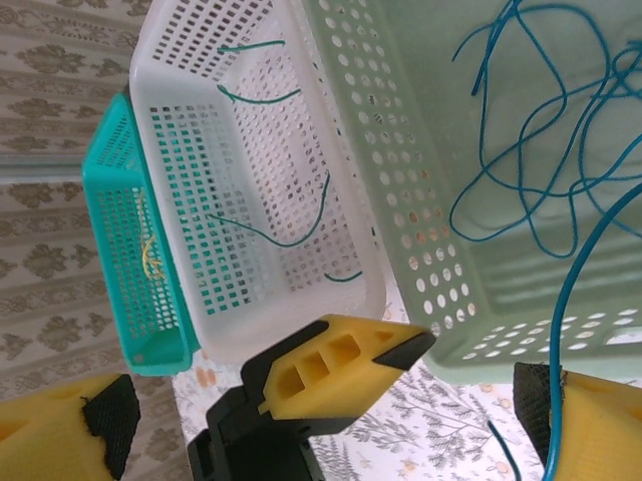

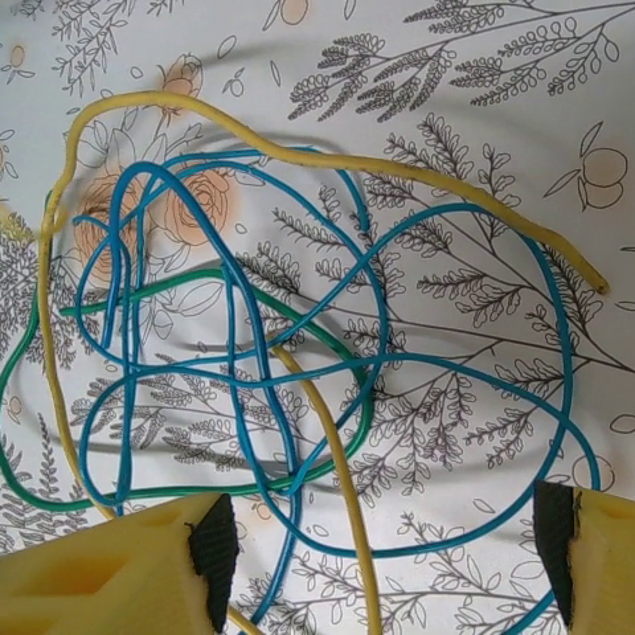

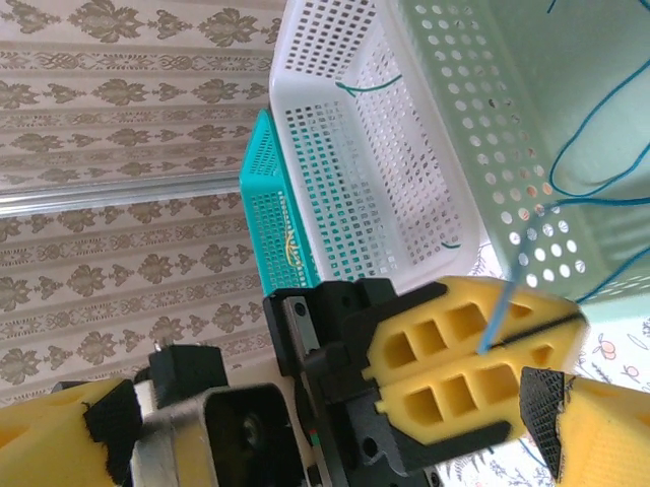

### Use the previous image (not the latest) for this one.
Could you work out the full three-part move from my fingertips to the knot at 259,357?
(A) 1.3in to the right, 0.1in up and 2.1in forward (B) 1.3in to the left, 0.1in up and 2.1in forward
B

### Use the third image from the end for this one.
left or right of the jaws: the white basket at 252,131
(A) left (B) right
A

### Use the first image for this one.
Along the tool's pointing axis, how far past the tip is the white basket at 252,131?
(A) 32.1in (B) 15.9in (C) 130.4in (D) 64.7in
B

